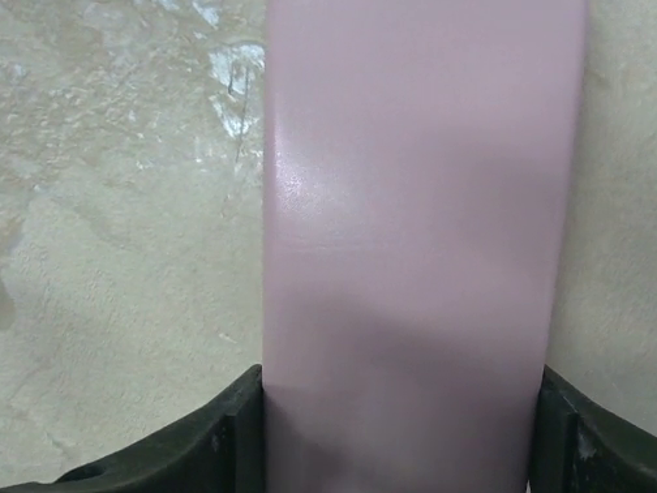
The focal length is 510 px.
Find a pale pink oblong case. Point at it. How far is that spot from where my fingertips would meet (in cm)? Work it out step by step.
Where the fingertips would meet: pixel (400, 374), depth ≈ 15.0 cm
Pale pink oblong case: pixel (420, 116), depth ≈ 10.8 cm
Ahead = object depth − fingertip depth = 10.8 − 15.0 = -4.2 cm
Right of the fingertips ≈ 0.4 cm
Down from the fingertips ≈ -5.9 cm
Total distance = √(ahead² + right² + down²) = √((-4.2)² + 0.4² + (-5.9)²) = 7.3 cm
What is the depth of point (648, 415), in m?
0.153
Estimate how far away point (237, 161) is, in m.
0.143
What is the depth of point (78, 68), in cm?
13.9
